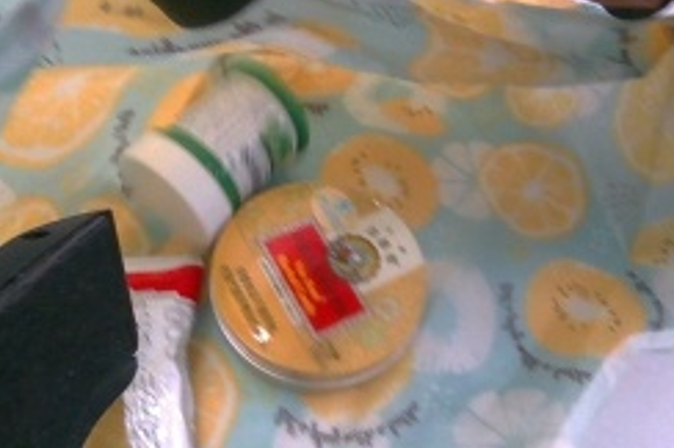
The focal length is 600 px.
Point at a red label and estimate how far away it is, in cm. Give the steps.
Pixel: (324, 294)
Endpoints: (287, 232), (340, 319)
Span in pixels = √((340 - 287)² + (319 - 232)²) = 102 px
Real span ≈ 3.5 cm
Distance = focal length · real span / span in pixels = 600 · 3.5 / 102 = 20.6 cm
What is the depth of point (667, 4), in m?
0.153
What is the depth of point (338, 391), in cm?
19.9
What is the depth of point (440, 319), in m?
0.218
